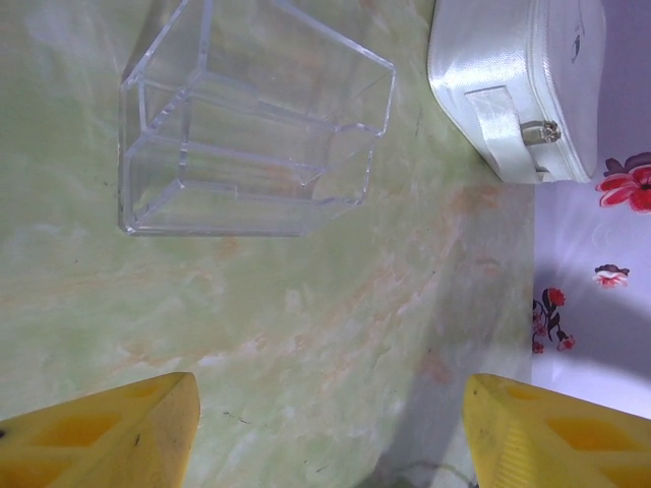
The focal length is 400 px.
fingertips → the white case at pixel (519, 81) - 30.2 cm
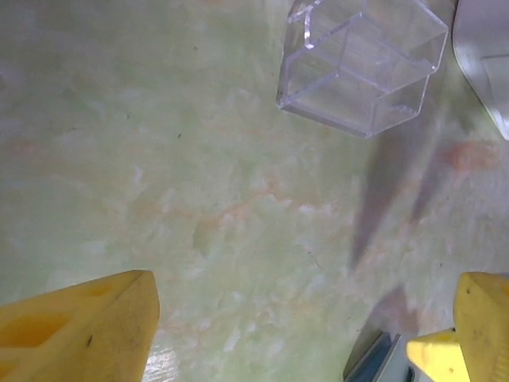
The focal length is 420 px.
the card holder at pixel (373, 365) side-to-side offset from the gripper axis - Right by 5.5 cm
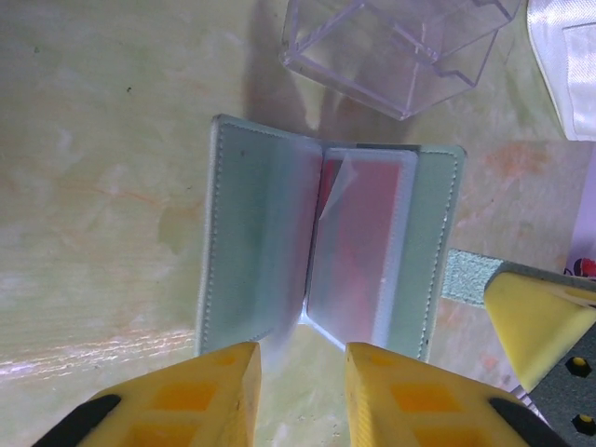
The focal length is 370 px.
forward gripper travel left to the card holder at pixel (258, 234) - 7.4 cm
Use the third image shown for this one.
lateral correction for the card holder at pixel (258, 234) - Left
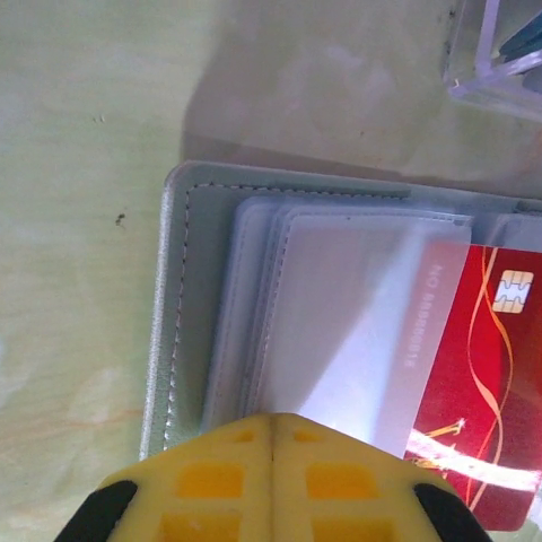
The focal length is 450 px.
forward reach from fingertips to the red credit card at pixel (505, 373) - 2.1 cm
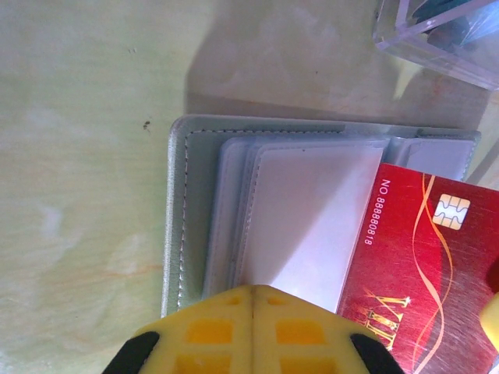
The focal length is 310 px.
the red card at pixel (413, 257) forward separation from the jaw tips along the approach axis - 1.3 cm
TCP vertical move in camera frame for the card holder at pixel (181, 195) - Up
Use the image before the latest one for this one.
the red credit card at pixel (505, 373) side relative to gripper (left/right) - Right
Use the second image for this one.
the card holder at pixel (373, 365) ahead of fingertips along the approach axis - 13.2 cm
